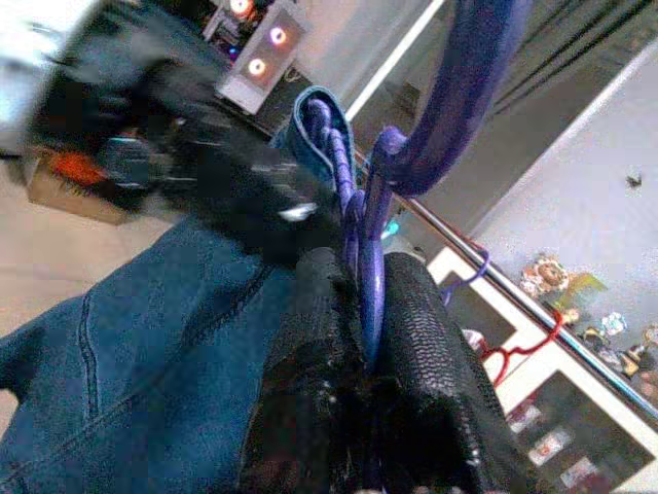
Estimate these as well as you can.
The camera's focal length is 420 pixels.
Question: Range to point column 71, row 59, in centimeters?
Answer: Point column 71, row 59 sits about 11.8 centimeters away.

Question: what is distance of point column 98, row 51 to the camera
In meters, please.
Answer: Somewhere near 0.122 meters.

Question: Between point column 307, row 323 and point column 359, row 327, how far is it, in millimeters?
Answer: Close to 9 millimeters.

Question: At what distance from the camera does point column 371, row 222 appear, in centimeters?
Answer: About 7.1 centimeters from the camera.

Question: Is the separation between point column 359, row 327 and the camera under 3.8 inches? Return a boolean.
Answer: true

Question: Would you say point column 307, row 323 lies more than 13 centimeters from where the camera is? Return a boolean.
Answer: false

